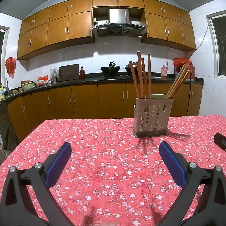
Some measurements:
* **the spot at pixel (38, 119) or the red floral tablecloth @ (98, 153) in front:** red floral tablecloth @ (98, 153)
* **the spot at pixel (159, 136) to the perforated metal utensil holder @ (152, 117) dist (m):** 0.09
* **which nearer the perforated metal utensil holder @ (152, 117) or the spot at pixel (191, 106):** perforated metal utensil holder @ (152, 117)
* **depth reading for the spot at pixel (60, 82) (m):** 1.63
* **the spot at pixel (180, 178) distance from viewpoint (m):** 0.06
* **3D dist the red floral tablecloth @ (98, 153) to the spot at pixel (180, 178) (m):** 0.27
